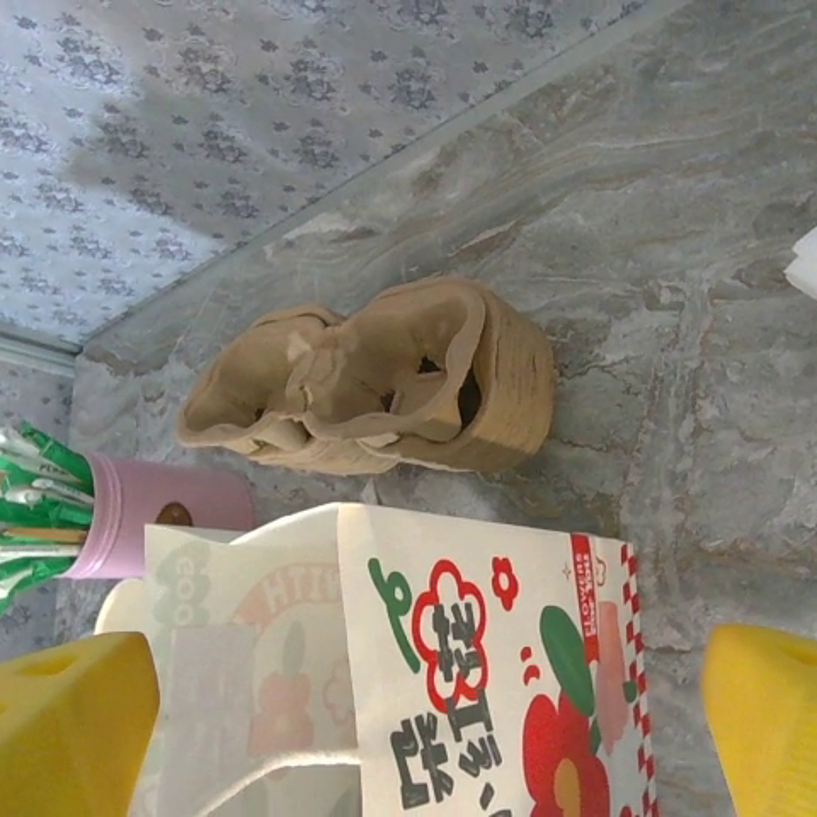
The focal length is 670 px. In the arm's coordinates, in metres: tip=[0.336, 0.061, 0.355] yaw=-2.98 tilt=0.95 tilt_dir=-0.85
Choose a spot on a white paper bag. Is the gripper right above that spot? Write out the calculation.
White paper bag: at (482, 645)
Where the gripper would land: (806, 631)
Offset right in the picture ≈ -0.082 m
Offset up in the picture ≈ -0.002 m
Picture right, in the arm's axes = (cos(yaw), sin(yaw)) = (cos(-2.98), sin(-2.98)) = (-0.987, -0.161)
Picture up, in the arm's axes = (-sin(yaw), cos(yaw)) = (0.161, -0.987)
Move = offset right · picture right + offset up · picture up = -0.082 · (-0.987, -0.161) + (-0.002) · (0.161, -0.987) = (0.081, 0.015) m
New position = tip + move = (0.336, 0.061) + (0.081, 0.015) = (0.417, 0.076) m
Distance to move = √(0.081² + 0.015²) = 0.082 m
Lined up (within 0.02 m)? 0.082 ≥ 0.02, so no
